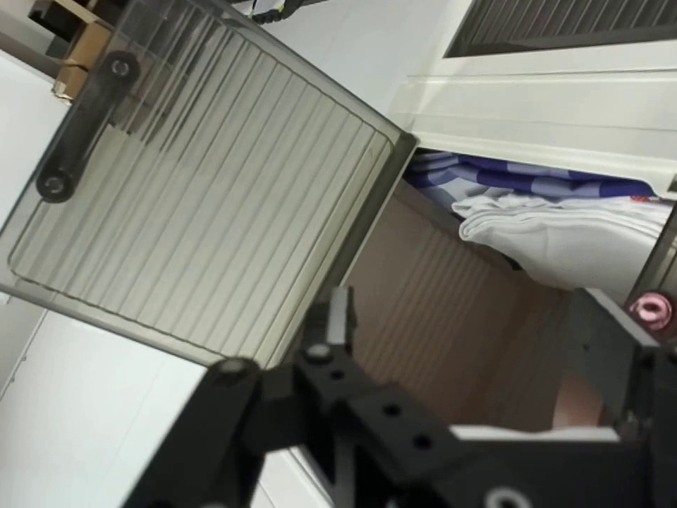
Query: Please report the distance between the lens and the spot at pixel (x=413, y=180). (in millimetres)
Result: The spot at pixel (x=413, y=180) sits about 393 millimetres away.
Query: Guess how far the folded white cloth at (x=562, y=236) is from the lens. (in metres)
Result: Approximately 0.325 metres.
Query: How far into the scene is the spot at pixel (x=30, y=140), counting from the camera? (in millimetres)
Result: The camera is 1971 millimetres from the spot at pixel (x=30, y=140).
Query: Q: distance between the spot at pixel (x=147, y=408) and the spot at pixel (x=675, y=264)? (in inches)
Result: They're about 48.5 inches apart.
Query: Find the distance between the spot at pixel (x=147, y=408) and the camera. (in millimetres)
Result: About 1223 millimetres.
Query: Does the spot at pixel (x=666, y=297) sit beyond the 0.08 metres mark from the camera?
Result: yes
